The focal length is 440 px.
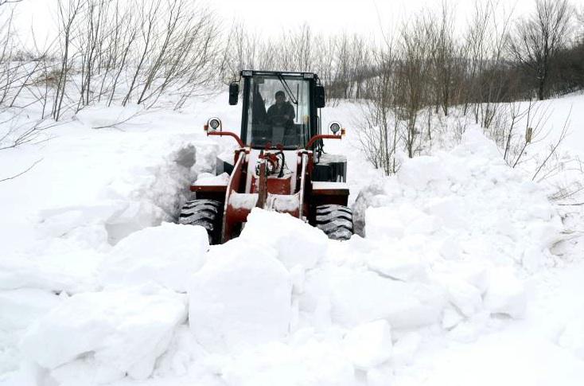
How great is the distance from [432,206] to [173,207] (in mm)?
3391

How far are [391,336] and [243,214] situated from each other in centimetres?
243

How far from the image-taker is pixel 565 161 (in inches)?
354

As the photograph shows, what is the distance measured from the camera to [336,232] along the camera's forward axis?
507 cm

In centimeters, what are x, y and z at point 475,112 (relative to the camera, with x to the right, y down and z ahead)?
(496, -218, 1203)

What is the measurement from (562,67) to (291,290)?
3421 centimetres

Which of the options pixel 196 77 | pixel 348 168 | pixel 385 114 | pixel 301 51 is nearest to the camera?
pixel 385 114

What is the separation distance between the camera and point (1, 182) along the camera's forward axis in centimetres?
500

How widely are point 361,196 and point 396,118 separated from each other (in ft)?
10.6

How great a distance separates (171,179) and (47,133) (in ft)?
9.82

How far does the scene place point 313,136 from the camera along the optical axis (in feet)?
20.2

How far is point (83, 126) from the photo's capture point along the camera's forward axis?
914 cm

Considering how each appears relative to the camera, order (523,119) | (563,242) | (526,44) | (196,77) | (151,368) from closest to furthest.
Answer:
(151,368) → (563,242) → (196,77) → (523,119) → (526,44)

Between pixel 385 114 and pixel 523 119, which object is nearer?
pixel 385 114

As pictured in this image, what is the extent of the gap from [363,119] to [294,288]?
1199 centimetres

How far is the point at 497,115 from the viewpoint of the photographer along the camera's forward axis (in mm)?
11406

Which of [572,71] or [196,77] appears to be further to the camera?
[572,71]

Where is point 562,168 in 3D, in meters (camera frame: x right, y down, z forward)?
(5.08, -0.46, 8.35)

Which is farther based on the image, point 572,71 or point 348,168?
point 572,71

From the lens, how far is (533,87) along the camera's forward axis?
29.3 meters

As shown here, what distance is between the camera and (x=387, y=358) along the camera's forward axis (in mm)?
2664

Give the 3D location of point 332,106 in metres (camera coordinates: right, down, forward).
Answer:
(1.89, -4.00, 20.52)

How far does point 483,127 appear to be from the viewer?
11469mm
